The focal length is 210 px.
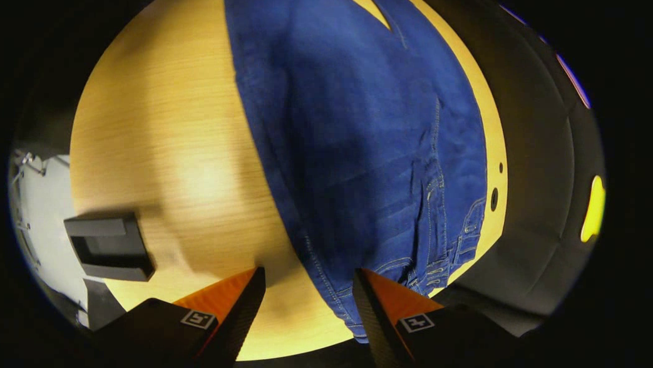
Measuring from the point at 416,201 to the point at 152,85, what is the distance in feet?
0.817

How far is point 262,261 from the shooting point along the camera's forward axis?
0.129 metres

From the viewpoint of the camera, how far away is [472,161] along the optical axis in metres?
0.244

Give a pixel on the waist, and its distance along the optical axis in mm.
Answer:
(404, 271), 175 mm

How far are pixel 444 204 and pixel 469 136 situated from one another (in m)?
0.141

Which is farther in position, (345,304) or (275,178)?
(345,304)

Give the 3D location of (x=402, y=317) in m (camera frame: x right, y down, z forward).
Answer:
(0.039, 0.071, 0.071)

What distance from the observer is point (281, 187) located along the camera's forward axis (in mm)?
129

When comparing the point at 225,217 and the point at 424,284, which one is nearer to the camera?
the point at 225,217

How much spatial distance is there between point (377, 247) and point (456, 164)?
0.543 feet

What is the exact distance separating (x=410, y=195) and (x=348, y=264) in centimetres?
8.9

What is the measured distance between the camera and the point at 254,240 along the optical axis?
0.126m

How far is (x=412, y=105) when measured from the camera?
181 mm

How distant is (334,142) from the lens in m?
0.140

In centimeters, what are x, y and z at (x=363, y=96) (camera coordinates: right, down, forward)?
(3.2, -8.2, 15.1)

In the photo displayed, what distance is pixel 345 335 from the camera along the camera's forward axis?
0.564 feet

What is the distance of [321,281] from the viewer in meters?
0.143

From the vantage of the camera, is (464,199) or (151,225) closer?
(151,225)
